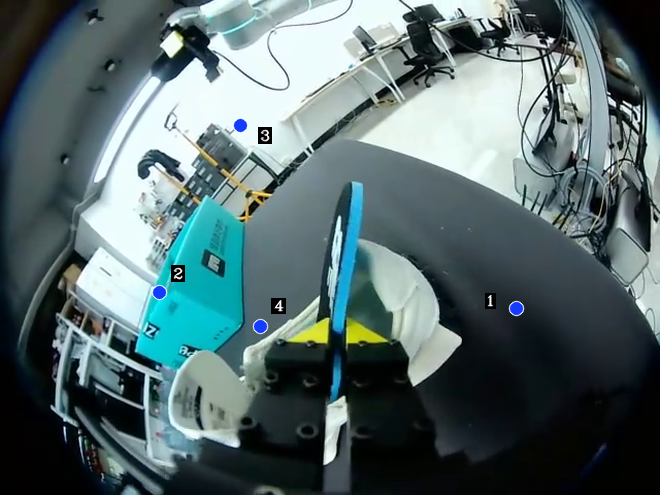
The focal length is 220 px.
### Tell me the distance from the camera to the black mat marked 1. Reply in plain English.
Measured from the camera, the black mat marked 1 is 12.7 centimetres away.

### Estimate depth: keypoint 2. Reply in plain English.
The range from the camera to keypoint 2 is 47.8 centimetres.

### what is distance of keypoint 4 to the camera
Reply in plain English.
The camera sees keypoint 4 at a depth of 32.0 centimetres.

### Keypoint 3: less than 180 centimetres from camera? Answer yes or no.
No

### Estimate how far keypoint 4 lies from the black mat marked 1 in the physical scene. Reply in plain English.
Straight-line distance, the black mat marked 1 to keypoint 4: 34.2 centimetres.

